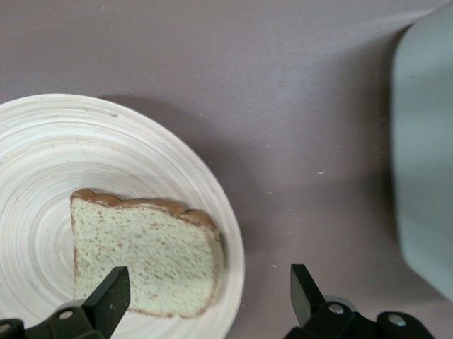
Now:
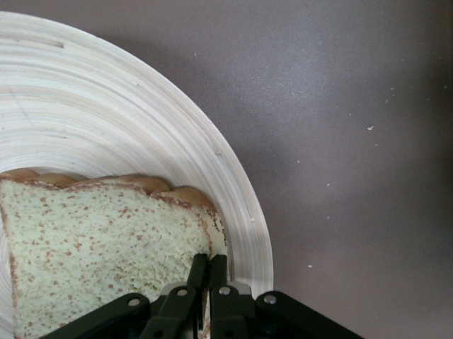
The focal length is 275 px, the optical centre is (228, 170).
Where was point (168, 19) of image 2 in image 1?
[184, 90]
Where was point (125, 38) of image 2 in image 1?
[153, 100]
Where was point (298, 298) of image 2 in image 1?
[264, 287]
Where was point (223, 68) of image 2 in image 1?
[220, 126]
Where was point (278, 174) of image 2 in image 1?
[254, 200]
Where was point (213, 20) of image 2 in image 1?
[215, 93]
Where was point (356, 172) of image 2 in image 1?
[309, 202]
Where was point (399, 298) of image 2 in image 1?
[335, 291]
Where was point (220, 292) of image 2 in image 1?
on the gripper
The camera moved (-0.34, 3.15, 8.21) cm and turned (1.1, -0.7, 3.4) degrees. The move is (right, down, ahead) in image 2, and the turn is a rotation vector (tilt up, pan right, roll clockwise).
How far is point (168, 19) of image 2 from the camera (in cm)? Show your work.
In image 1: (184, 90)
Lens distortion: small
Corrected for the turn = (184, 90) rotated by (-1.1, 0.7, -3.4) degrees = (183, 98)
Parallax in y = 98 - 19 = 79 px
Pixels from centre = 98 - 170 = -72 px
Depth = (focal length · move down - pixels from centre · move ahead) / parallax = (275 · 3.15 - (-72) · 8.21) / 79 = (866.25 - (-591.12)) / 79 = 1457.37 / 79 = 18.4 cm
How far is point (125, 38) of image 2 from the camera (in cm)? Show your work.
In image 1: (153, 100)
Lens distortion: small
Corrected for the turn = (153, 100) rotated by (-1.1, 0.7, -3.4) degrees = (153, 110)
Parallax in y = 110 - 38 = 72 px
Pixels from centre = 110 - 170 = -60 px
Depth = (focal length · move down - pixels from centre · move ahead) / parallax = (275 · 3.15 - (-60) · 8.21) / 72 = (866.25 - (-492.6)) / 72 = 1358.85 / 72 = 18.9 cm
